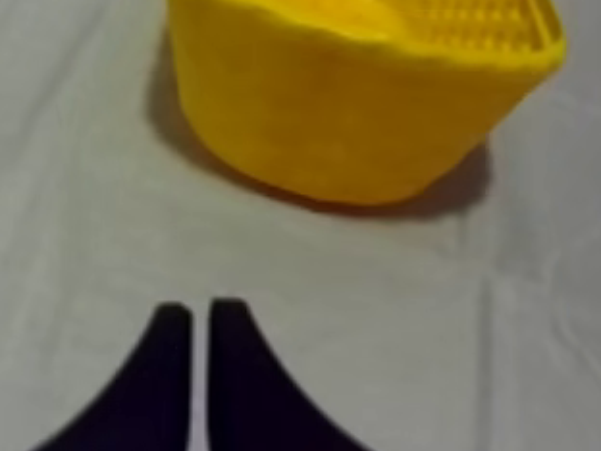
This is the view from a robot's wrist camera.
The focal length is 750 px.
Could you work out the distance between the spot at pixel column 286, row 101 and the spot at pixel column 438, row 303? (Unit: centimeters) Around 11.8 centimeters.
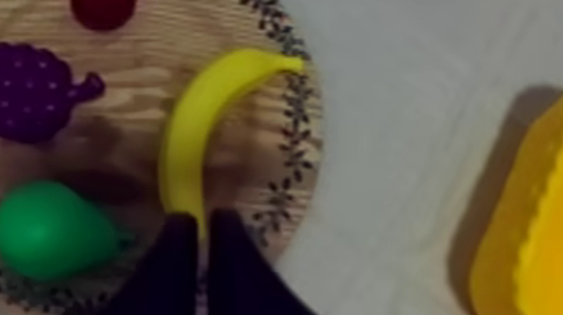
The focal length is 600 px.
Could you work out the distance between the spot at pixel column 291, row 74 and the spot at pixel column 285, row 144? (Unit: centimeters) Around 5.1 centimeters.
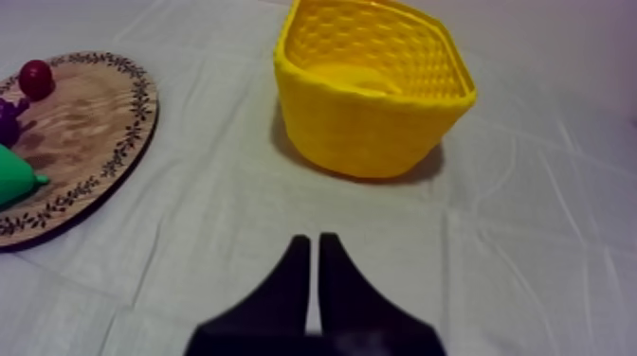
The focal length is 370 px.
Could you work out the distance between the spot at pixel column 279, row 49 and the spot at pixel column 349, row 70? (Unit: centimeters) Around 19.9 centimeters.
